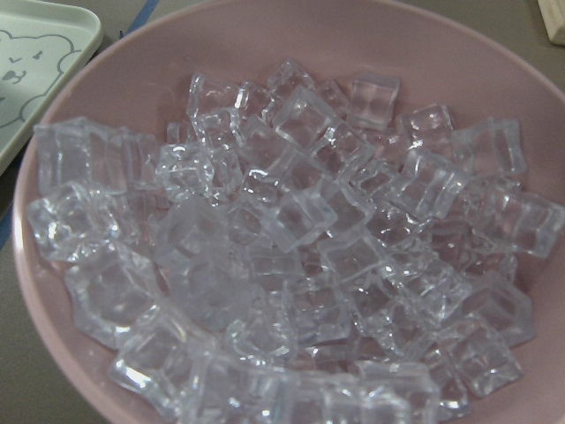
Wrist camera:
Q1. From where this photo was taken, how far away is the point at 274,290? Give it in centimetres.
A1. 15.7 cm

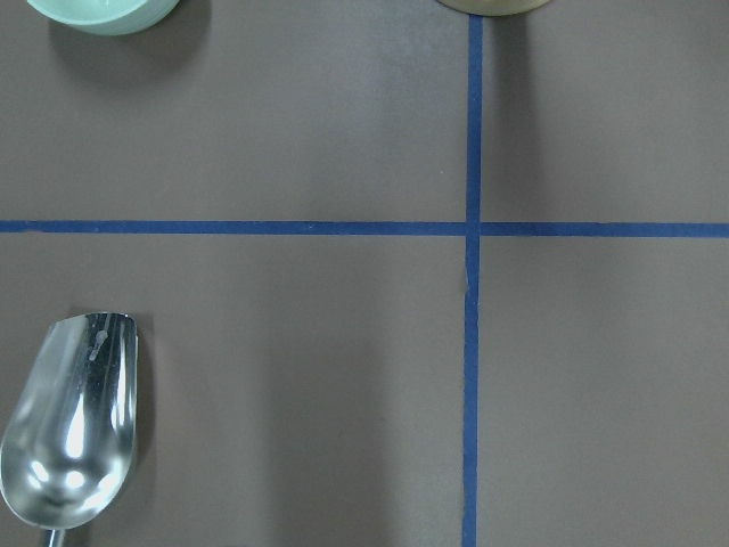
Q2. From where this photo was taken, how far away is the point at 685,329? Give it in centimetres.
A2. 36.1 cm

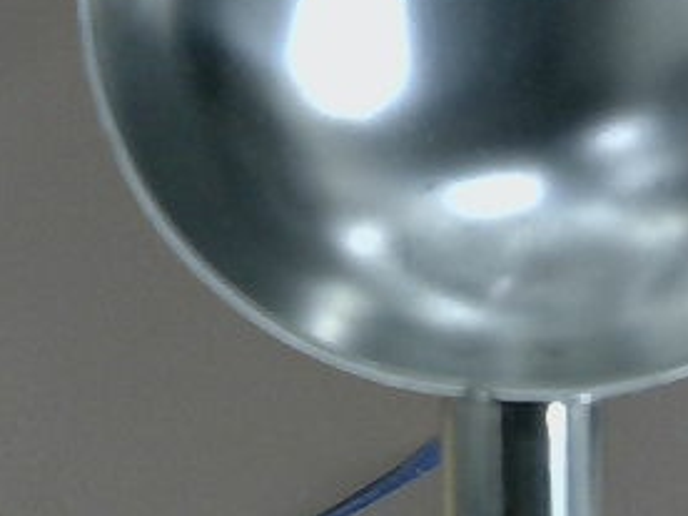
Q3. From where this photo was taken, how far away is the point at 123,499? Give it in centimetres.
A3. 40.5 cm

